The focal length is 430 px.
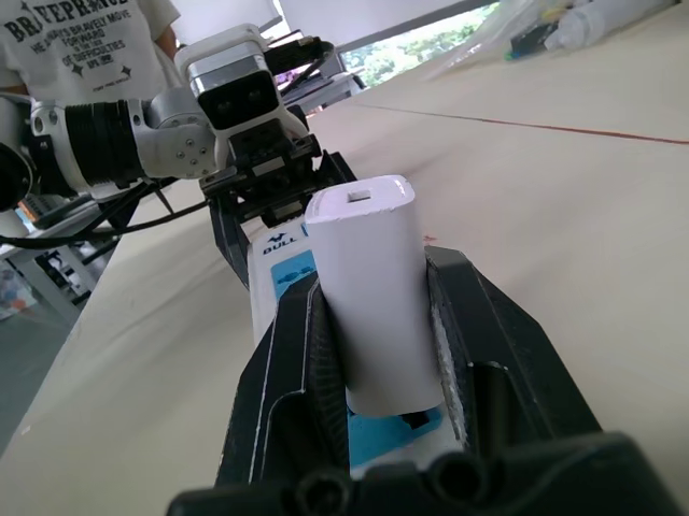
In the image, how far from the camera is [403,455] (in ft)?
0.302

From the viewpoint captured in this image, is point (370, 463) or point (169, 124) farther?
point (169, 124)

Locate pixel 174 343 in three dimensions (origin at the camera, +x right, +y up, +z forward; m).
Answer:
(-0.097, -0.051, 0.250)

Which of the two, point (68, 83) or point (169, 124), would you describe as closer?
point (169, 124)

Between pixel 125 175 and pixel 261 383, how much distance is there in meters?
0.287

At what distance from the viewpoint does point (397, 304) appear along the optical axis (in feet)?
0.259

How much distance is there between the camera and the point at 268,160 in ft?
0.779

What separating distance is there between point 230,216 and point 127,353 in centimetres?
11.4

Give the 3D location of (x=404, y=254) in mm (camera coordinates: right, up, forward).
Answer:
(12, 1, 78)

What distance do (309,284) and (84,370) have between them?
0.249m

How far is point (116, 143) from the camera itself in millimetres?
285

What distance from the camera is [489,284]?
7.3cm

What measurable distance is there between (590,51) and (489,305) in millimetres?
465

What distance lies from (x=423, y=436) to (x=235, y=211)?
0.178 meters

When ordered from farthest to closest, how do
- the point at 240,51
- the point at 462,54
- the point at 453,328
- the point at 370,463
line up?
the point at 462,54, the point at 240,51, the point at 370,463, the point at 453,328

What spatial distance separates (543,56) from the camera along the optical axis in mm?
451

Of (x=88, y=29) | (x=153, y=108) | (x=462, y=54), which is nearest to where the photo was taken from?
(x=153, y=108)

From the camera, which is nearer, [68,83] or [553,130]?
[553,130]

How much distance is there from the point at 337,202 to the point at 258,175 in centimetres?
16.9

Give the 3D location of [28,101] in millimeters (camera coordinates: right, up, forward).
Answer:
(-207, 104, 279)

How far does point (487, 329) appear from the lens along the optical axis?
6.4cm

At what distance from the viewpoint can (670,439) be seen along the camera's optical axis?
9.9cm

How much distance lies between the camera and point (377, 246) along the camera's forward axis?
0.077m
